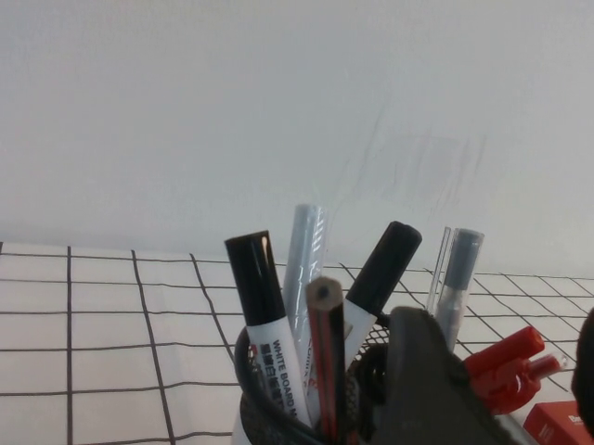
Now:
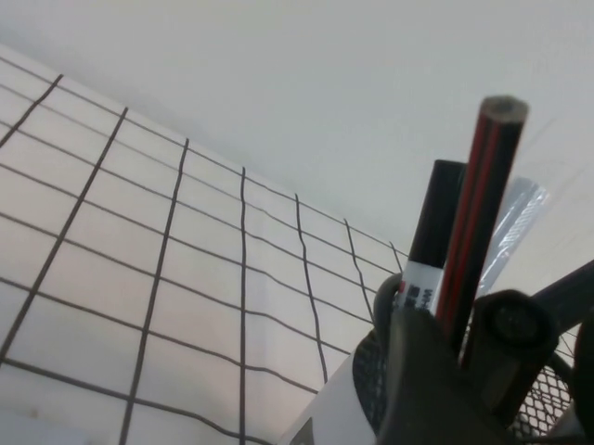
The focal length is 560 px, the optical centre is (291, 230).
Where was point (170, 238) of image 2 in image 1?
[73, 350]
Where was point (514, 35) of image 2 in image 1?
[315, 52]
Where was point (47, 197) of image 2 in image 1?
out of view
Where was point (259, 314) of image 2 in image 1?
[178, 385]
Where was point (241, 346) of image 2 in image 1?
[167, 421]
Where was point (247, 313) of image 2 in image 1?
[166, 389]
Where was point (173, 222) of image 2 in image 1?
[73, 334]
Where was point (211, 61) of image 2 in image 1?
[61, 172]
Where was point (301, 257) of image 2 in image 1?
[209, 312]
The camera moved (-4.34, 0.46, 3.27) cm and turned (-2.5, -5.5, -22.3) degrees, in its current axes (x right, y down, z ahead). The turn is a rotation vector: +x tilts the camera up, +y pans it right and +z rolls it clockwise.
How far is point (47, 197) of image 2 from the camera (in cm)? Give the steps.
In image 1: out of view, so can't triangulate
Estimated depth ~ 28.9 cm
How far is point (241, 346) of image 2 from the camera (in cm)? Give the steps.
In image 1: (167, 421)
Lens distortion: small
Corrected for the turn = (167, 421) rotated by (2.5, 5.5, 22.3) degrees = (166, 342)
Shift in x = 166 - 241 = -75 px
Pixels from centre = 166 - 291 = -125 px
Depth = (focal length * move right - pixels from centre * move ahead) / shift = (560 * (-4.34) - (-125) * 3.27) / (-75) = (-2430.4 - (-408.75)) / (-75) = -2021.65 / (-75) = 27.0 cm
